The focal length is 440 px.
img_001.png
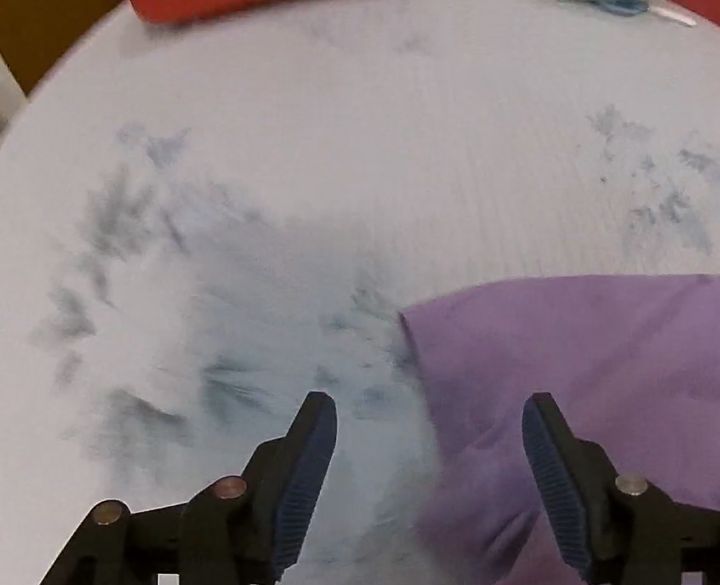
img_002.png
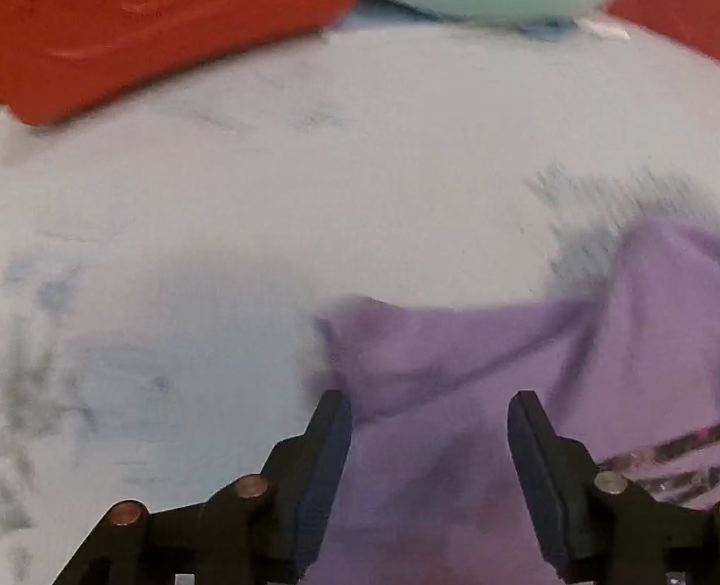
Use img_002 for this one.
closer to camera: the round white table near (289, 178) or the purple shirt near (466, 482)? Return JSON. {"value": "purple shirt"}
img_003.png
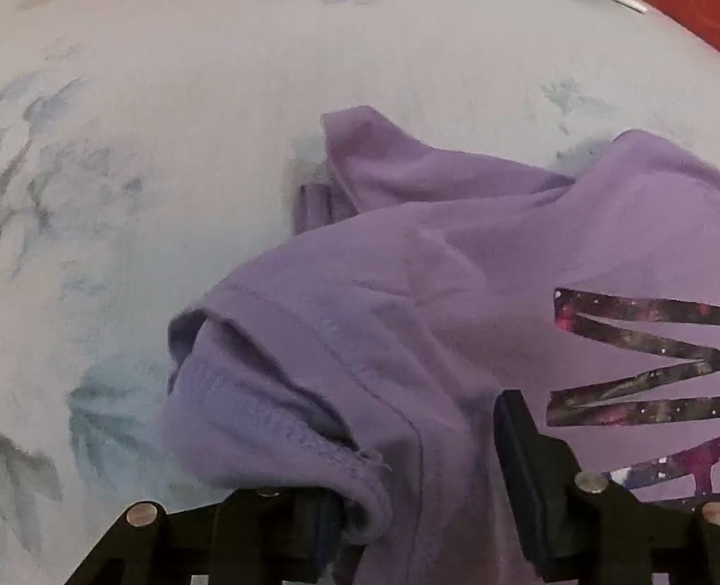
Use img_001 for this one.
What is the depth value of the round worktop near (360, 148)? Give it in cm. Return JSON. {"value_cm": 24.0}
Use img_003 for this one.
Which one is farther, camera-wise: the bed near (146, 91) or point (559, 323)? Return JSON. {"value": "bed near (146, 91)"}
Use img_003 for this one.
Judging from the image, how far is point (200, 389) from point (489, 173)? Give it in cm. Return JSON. {"value_cm": 13.0}
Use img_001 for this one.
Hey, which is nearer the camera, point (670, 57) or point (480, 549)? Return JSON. {"value": "point (480, 549)"}
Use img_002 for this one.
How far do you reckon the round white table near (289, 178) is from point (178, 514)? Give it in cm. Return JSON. {"value_cm": 19.0}
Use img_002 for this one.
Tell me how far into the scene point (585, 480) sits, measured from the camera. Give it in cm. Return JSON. {"value_cm": 7.5}
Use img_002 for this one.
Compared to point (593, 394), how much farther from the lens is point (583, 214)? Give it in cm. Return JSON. {"value_cm": 7.2}
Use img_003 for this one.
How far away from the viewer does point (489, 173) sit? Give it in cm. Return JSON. {"value_cm": 16.2}
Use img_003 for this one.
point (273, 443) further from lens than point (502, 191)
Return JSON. {"value": false}
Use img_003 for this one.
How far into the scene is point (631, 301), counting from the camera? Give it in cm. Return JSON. {"value_cm": 13.9}
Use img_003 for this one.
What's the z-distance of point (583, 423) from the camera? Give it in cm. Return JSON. {"value_cm": 12.6}
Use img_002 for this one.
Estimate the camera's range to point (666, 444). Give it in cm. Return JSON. {"value_cm": 13.4}
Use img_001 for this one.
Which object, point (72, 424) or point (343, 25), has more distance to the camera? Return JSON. {"value": "point (343, 25)"}
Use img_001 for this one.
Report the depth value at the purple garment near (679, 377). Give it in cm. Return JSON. {"value_cm": 16.7}
